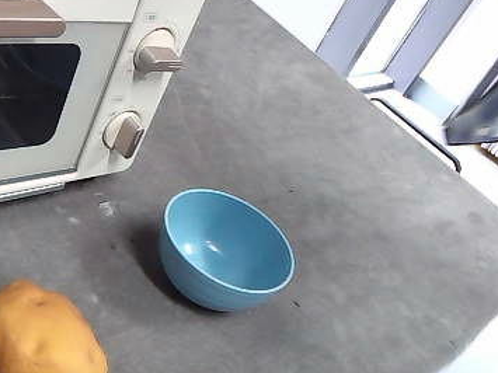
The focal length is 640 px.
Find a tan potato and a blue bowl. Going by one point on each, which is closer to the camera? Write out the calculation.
Tan potato: pixel (44, 354), depth: about 38.6 cm
Blue bowl: pixel (227, 258), depth: about 58.1 cm
Depths: 38.6 < 58.1
Answer: tan potato
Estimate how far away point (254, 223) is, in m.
0.577
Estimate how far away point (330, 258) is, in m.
0.674
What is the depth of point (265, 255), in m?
0.566
